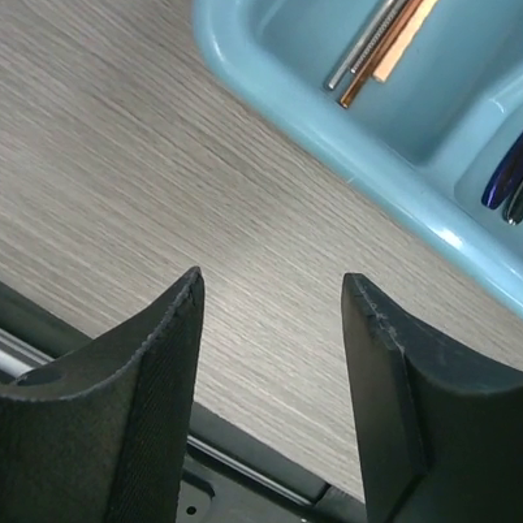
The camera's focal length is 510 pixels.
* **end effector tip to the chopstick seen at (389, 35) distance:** 18.7 cm.
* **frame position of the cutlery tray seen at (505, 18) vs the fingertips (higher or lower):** Higher.
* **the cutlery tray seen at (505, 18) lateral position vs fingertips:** Right 12.8 cm.
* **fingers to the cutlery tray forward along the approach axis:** 18.9 cm.
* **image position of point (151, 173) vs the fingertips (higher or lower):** Higher.
